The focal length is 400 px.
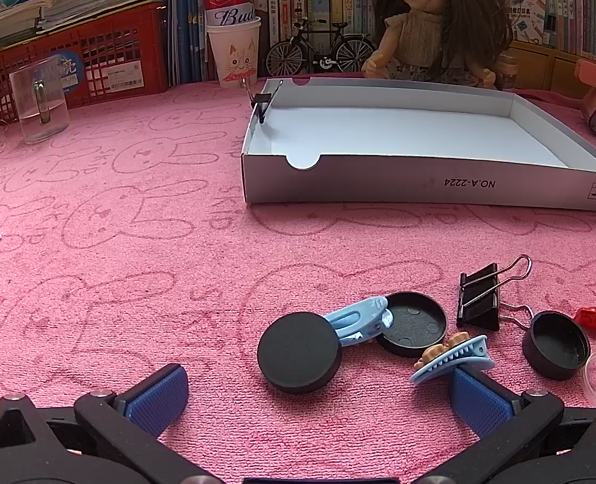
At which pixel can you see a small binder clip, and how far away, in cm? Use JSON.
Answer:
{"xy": [263, 102], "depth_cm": 34.3}

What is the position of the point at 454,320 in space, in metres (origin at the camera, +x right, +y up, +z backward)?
(0.073, -0.036, -0.176)

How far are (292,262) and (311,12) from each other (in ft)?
1.683

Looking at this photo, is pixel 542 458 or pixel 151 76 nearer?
pixel 542 458

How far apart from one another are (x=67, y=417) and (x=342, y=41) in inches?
24.25

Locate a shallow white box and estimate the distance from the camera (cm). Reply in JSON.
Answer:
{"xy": [421, 190], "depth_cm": 25.1}

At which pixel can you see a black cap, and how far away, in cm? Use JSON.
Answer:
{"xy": [555, 346], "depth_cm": 15.3}

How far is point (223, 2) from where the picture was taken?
1.502 ft

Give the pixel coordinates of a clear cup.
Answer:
(40, 105)

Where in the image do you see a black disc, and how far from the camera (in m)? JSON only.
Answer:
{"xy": [300, 352], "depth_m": 0.151}

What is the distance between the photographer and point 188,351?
16.6 centimetres

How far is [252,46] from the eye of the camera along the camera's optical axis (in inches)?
20.08

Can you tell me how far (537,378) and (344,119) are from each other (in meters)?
0.317

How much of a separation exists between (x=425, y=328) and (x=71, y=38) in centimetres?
65.2

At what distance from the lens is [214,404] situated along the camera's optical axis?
14.6 centimetres

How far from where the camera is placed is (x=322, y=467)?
0.124 meters

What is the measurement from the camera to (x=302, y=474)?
122mm

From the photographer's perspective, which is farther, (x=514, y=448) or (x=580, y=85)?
(x=580, y=85)

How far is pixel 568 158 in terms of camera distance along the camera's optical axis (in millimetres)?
323

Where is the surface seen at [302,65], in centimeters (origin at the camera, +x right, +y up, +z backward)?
(0.4, 26.8, -57.0)

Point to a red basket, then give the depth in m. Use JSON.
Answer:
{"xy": [71, 61], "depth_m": 0.532}

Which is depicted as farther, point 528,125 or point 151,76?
point 151,76

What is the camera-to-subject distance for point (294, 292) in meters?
0.195
